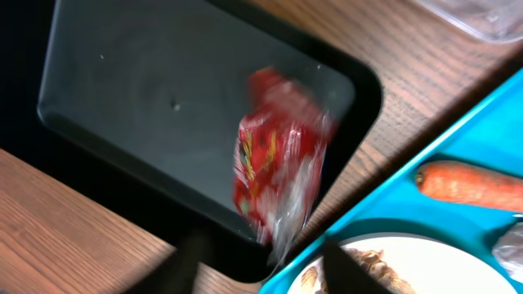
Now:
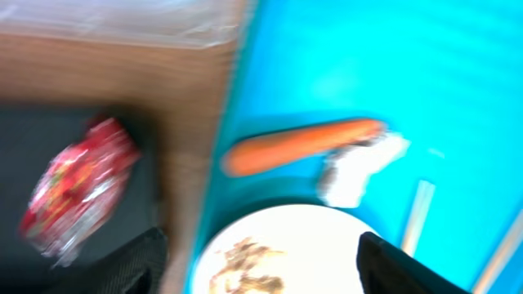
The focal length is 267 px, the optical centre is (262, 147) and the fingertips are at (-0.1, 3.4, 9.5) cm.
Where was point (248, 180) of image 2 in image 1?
[426, 201]
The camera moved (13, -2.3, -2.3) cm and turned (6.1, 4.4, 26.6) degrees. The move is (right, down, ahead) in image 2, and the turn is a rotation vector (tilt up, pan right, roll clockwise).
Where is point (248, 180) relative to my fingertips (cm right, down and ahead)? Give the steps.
In image 1: (426, 201)
Lens distortion: small
Corrected for the turn = (426, 201) rotated by (-6.1, -4.4, -26.6) degrees = (414, 154)
Shift in x = 414 - 248 = 166 px
Pixels from centre = 414 - 262 = 152 px
Depth = (focal length * move right - pixels from centre * move ahead) / shift = (267 * 13 - 152 * (-2.3)) / 166 = (3471 - (-349.6)) / 166 = 3820.6 / 166 = 23.0 cm
Right of the camera = (x - centre x) * depth / focal length = (248 - 262) * 23.0 / 267 = -1.2 cm
Down from the camera = (y - centre y) * depth / focal length = (180 - 147) * 23.0 / 267 = 2.8 cm
From the fingertips = (right, down, depth) - fingertips = (-1.2, 2.8, 23.0) - (-0.1, 3.4, 9.5) = (-1.1, -0.6, 13.5) cm
Would the fingertips close on that exact spot? no
